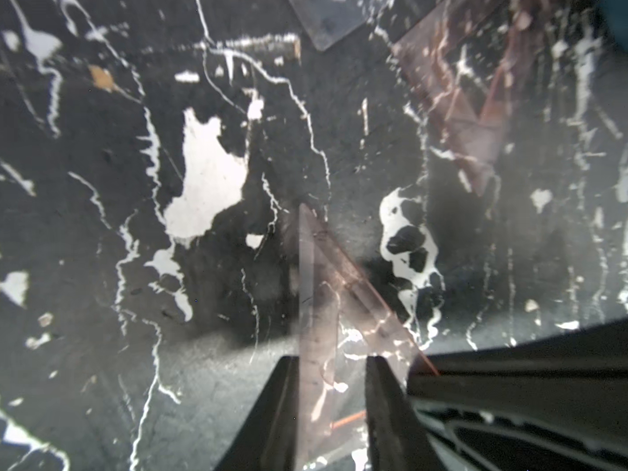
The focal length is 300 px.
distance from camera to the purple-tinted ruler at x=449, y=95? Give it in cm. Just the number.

11.9

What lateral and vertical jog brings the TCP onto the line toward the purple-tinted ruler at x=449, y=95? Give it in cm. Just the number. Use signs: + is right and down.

4.6, -7.0

